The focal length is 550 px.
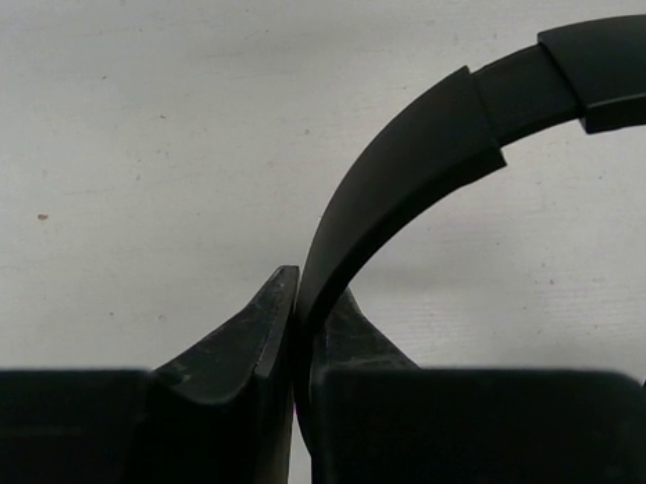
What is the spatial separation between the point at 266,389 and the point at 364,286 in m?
0.28

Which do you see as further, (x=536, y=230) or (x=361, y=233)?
(x=536, y=230)

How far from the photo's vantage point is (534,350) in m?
0.35

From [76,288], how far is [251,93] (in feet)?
0.57

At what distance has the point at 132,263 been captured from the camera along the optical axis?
36.2 cm

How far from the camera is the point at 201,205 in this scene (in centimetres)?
35.5

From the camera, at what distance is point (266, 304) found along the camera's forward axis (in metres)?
0.11

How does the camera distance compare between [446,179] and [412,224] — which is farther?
[412,224]

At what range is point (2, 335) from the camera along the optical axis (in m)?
0.37

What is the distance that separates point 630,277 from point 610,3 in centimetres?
17.2

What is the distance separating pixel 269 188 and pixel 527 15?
7.73 inches

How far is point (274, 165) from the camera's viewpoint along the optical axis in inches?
13.78

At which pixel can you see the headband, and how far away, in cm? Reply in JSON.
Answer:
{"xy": [425, 158], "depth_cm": 8.5}

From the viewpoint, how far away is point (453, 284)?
1.140 ft

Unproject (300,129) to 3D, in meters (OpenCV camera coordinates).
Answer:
(-0.014, -0.073, 0.347)

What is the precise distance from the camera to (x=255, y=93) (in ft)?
1.14

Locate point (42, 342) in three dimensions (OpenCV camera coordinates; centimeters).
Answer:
(-19.0, 6.8, 37.1)
